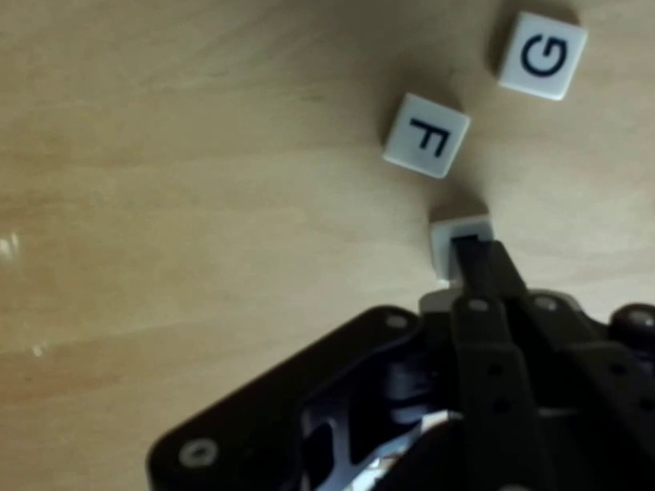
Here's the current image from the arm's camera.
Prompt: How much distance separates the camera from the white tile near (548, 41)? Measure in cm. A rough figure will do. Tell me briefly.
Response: 15 cm, roughly.

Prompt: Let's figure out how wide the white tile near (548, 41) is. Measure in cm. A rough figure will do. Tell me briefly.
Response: The white tile near (548, 41): about 2 cm.

